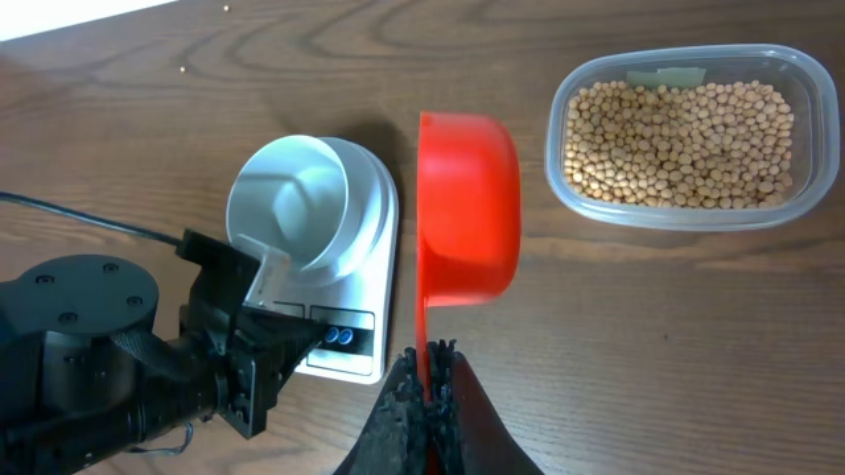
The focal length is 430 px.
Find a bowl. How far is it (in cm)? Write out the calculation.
Location: (775, 65)
Opposite edges: (692, 46), (692, 230)
Size in the image = 230 − 46 = 184 px
Actual size ≈ 12.2 cm
Depth = focal length × actual size ÷ size in the image = 430 × 12.2 ÷ 184 = 28.5 cm
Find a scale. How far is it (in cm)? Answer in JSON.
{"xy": [330, 289], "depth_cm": 38.9}
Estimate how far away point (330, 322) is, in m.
0.385
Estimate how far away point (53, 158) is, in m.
0.620
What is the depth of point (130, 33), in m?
0.619
